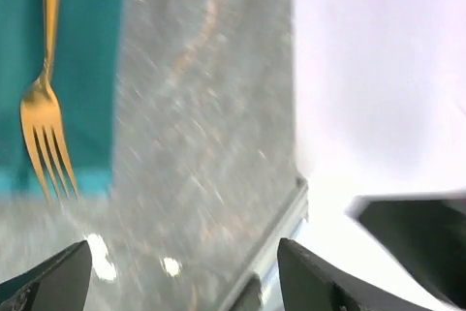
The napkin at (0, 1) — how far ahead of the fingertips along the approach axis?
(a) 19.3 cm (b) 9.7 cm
b

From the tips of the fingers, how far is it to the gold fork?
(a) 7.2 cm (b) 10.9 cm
b

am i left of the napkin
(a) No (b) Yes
a

